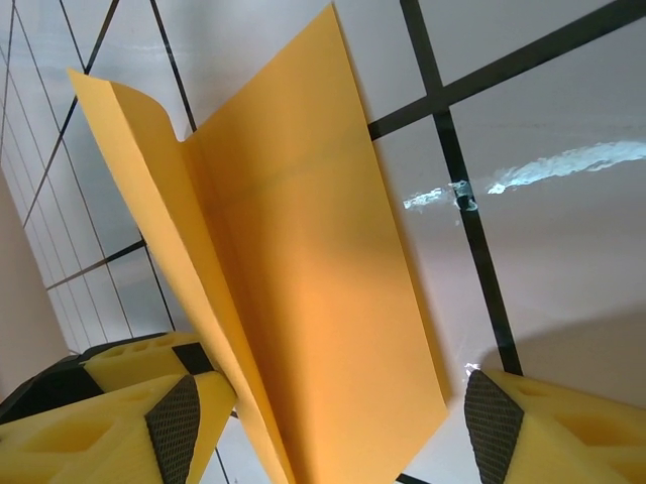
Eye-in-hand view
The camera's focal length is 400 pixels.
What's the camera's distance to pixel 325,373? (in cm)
13.5 centimeters.
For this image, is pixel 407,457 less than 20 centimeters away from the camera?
Yes.
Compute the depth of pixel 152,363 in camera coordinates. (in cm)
18.0 centimeters.
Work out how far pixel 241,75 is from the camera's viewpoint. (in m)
0.124 meters.
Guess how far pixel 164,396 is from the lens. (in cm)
7.7 centimeters.
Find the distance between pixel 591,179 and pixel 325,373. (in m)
0.098 meters.
